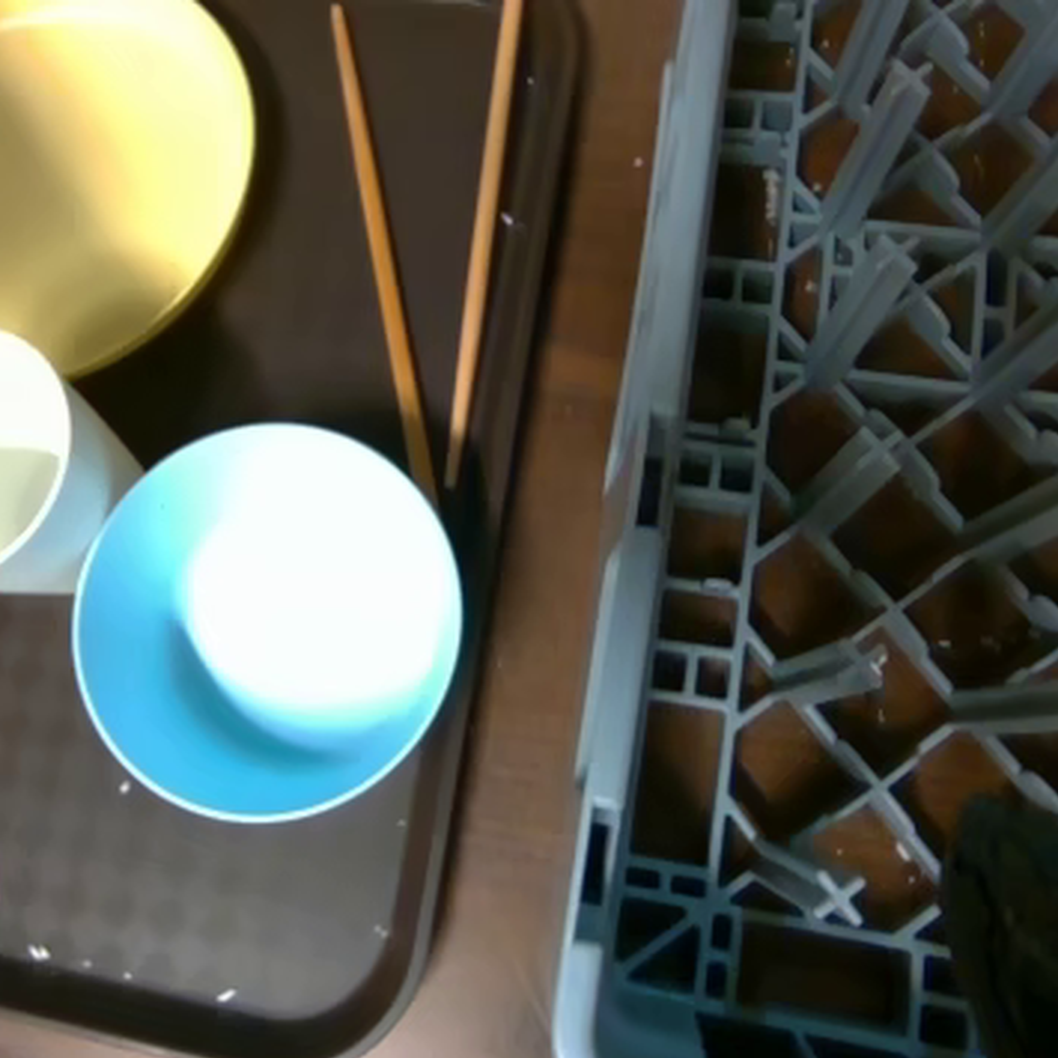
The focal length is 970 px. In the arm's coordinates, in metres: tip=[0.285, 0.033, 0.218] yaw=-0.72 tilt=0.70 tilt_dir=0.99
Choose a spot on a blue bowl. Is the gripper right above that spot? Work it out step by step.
Blue bowl: at (272, 621)
Spot straight below the gripper: (532, 820)
Gap right in the image ≈ -0.088 m
Gap up in the image ≈ 0.065 m
Image right, in the arm's axes = (cos(yaw), sin(yaw)) = (cos(-0.72), sin(-0.72)) = (0.752, -0.659)
Image up, in the arm's axes = (-sin(yaw), cos(yaw)) = (0.659, 0.752)
Move = gap right · image right + gap up · image up = -0.088 · (0.752, -0.659) + 0.065 · (0.659, 0.752) = (-0.023, 0.107) m
Goal = tip + move = (0.285, 0.033) + (-0.023, 0.107) = (0.262, 0.140) m
Length of the move = √((-0.023)² + 0.107²) = 0.109 m
Lined up (within 0.02 m)? 0.109 ≥ 0.02, so no
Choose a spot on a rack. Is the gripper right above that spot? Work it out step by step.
Rack: at (996, 448)
Spot straight below the gripper: (532, 820)
Gap right in the image ≈ 0.154 m
Gap up in the image ≈ 0.117 m
Image right, in the arm's axes = (cos(yaw), sin(yaw)) = (cos(-0.72), sin(-0.72)) = (0.752, -0.659)
Image up, in the arm's axes = (-sin(yaw), cos(yaw)) = (0.659, 0.752)
Move = gap right · image right + gap up · image up = 0.154 · (0.752, -0.659) + 0.117 · (0.659, 0.752) = (0.193, -0.014) m
Goal = tip + move = (0.285, 0.033) + (0.193, -0.014) = (0.478, 0.019) m
Length of the move = √(0.193² + (-0.014)²) = 0.194 m
Lined up (within 0.02 m)? 0.194 ≥ 0.02, so no
